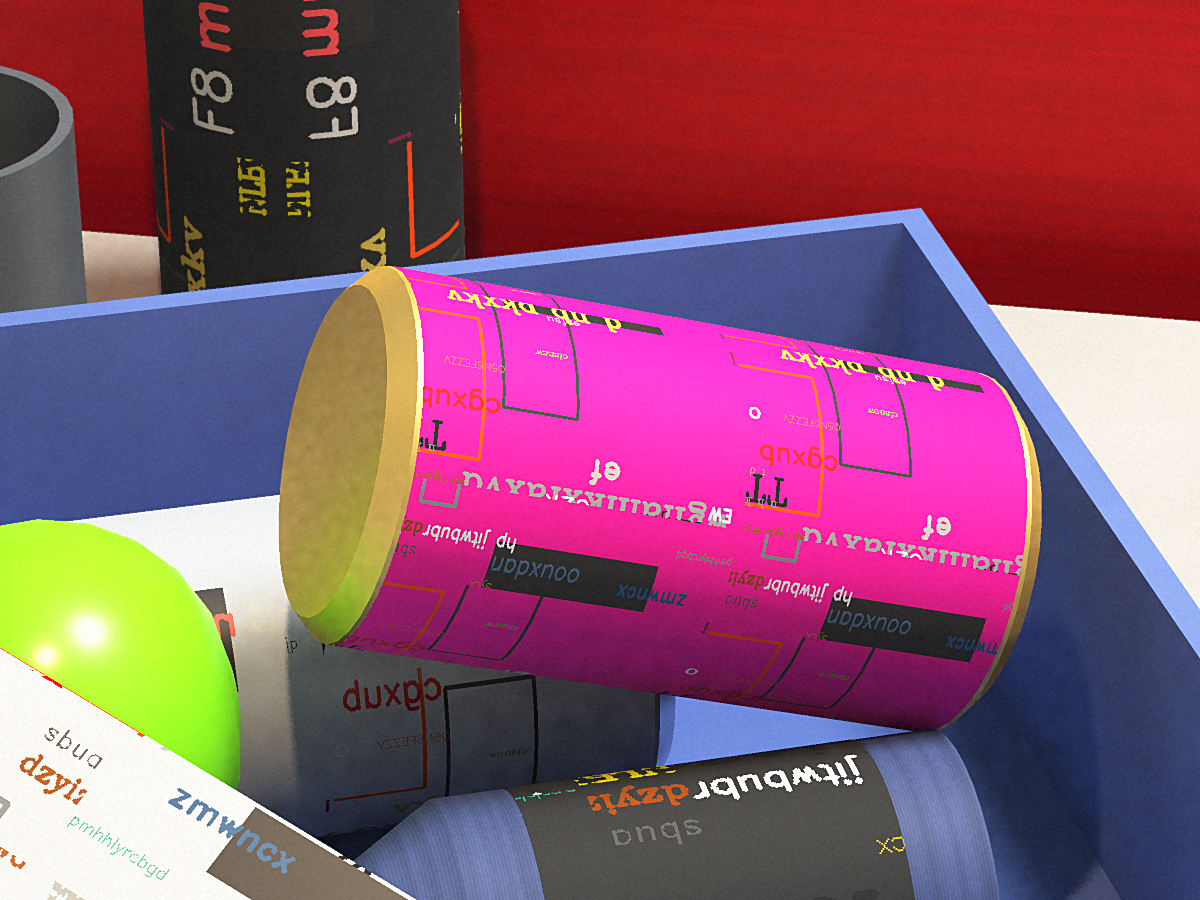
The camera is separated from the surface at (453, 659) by 710 mm.
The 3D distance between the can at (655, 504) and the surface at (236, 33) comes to 255 mm.
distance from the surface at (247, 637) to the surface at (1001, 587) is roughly 142 mm
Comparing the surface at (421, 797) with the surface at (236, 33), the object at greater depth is the surface at (236, 33).
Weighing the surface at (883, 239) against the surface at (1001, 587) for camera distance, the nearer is the surface at (1001, 587).
